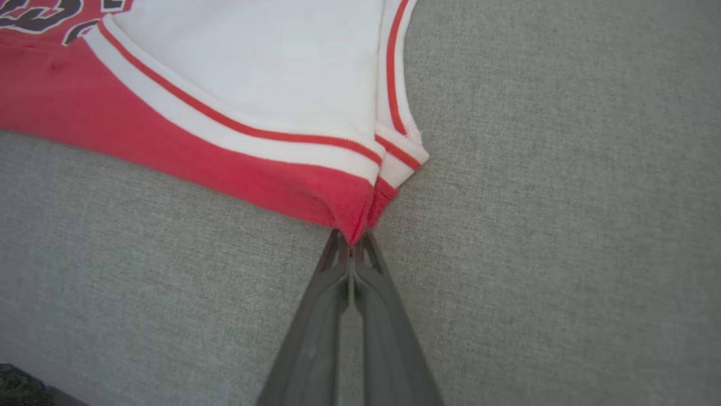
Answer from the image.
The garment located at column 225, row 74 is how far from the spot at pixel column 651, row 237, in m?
~0.183 meters
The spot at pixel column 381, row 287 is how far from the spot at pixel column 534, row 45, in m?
~0.140 meters
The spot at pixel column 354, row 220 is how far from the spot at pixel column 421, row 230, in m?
~0.026 meters
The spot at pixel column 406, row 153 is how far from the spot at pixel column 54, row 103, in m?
~0.161 meters
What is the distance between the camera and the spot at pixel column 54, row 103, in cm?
Roughly 12.0 centimeters.
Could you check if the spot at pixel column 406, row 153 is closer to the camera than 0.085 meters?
no
